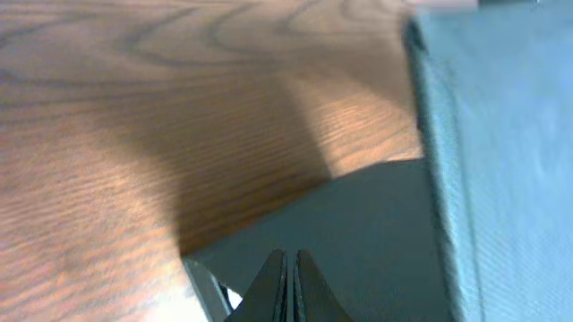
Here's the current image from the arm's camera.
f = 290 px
**Question:** Distance of the spot at pixel <264, 294> from the lens (meters)?
**Answer:** It's roughly 0.064 meters from the lens.

**Question:** Depth ordering question: the spot at pixel <102, 65> in front of the spot at pixel <40, 180> relative to the camera? (yes/no)
**Answer:** no

**Question:** For the spot at pixel <28, 266> and the spot at pixel <312, 104>, which is farther from the camera?
**Answer:** the spot at pixel <312, 104>

**Question:** Please determine whether the spot at pixel <148, 203> is closer to the camera than the spot at pixel <258, 139>. (yes/no)
**Answer:** yes

**Question:** Distance of the spot at pixel <264, 294> relative to the spot at pixel <312, 104> (meters)?
**Answer:** My estimate is 0.341 meters.

